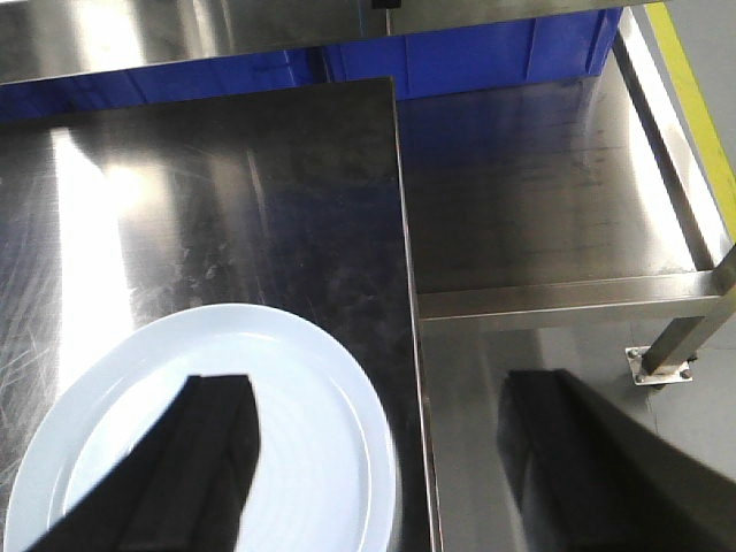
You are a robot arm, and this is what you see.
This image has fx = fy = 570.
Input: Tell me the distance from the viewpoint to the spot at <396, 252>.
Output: Roughly 348 mm from the viewpoint.
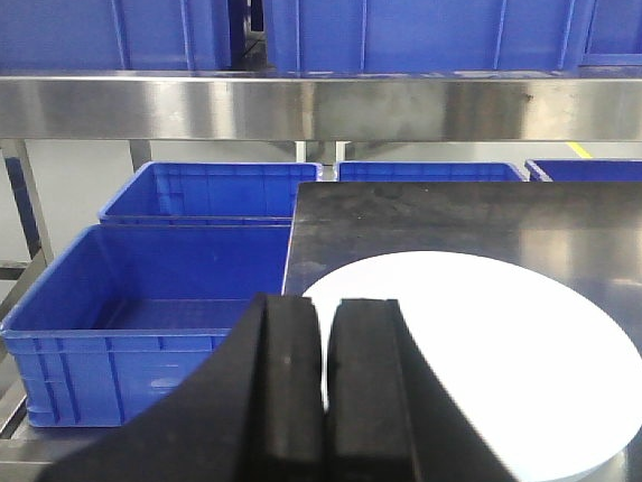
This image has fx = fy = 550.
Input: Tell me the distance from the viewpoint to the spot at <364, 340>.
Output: Roughly 96 mm from the viewpoint.
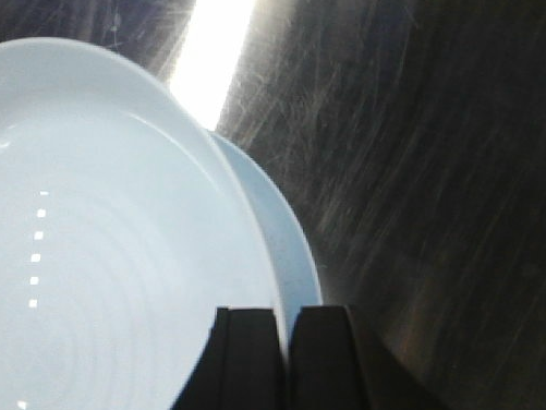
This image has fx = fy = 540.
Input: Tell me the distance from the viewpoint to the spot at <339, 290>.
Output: Roughly 219 mm from the viewpoint.
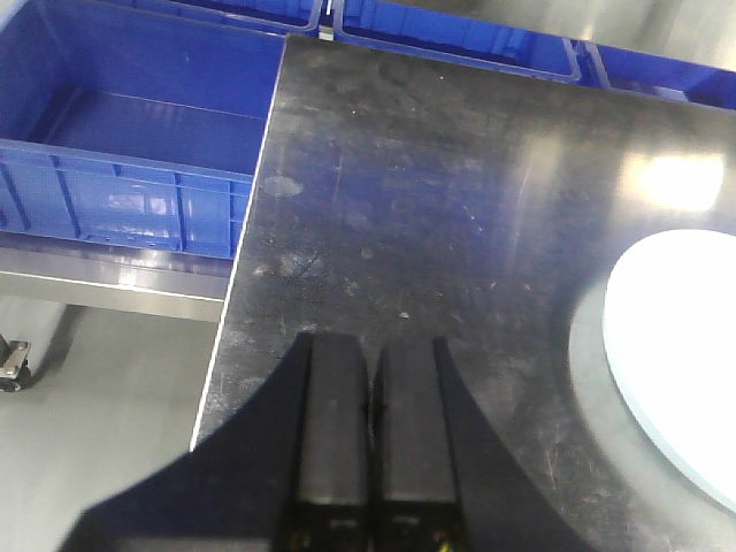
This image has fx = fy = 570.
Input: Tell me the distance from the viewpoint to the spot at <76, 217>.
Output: Roughly 741 mm from the viewpoint.
